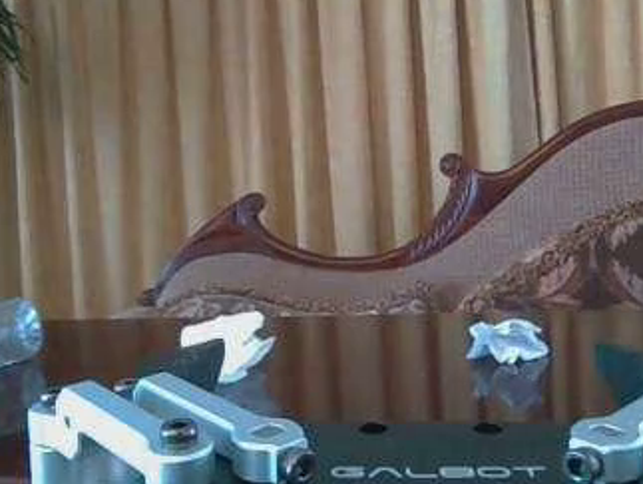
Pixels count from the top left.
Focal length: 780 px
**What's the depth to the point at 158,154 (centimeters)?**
279.6 centimeters

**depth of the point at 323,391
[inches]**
24.6 inches

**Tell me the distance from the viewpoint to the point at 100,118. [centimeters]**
282.3 centimeters

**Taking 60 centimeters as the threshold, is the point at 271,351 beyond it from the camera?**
Yes

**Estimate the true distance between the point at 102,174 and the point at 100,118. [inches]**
7.9 inches

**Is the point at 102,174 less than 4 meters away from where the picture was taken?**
Yes

